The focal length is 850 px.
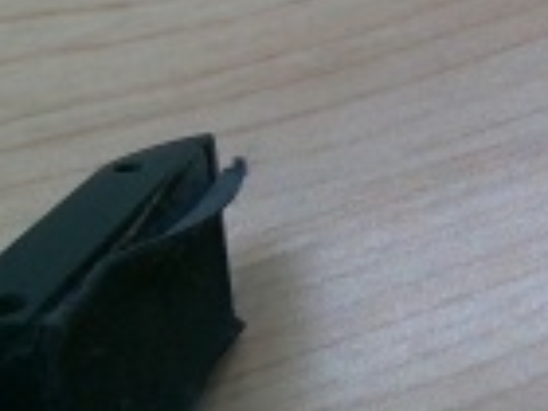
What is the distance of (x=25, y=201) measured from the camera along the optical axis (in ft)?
0.401

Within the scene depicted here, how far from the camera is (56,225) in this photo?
81 millimetres

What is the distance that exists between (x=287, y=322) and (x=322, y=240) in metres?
0.011

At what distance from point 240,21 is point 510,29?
39 mm

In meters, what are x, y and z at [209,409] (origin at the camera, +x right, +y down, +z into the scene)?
(-0.007, 0.024, 0.105)

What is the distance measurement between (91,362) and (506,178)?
5.9cm

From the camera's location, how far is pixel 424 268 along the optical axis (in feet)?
0.345

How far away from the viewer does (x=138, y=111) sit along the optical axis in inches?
4.90

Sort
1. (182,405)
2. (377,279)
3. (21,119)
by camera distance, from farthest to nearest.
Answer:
(21,119) → (377,279) → (182,405)

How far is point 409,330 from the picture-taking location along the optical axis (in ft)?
0.336

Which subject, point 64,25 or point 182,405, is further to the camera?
point 64,25

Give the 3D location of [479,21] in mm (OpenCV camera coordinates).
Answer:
(29, -26, 118)

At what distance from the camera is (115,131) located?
0.124m

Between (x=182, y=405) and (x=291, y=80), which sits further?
(x=291, y=80)

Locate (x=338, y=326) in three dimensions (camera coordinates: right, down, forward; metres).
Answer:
(0.008, 0.015, 0.105)

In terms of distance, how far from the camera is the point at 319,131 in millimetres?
117

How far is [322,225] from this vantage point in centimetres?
11.1

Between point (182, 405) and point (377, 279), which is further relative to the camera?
point (377, 279)

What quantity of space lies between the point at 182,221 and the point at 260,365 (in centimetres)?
2.9

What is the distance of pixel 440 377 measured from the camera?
0.326 feet

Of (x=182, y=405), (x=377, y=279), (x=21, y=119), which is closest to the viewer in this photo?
(x=182, y=405)

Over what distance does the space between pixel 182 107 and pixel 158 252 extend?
4.7 cm

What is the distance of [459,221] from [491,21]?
1.24 inches
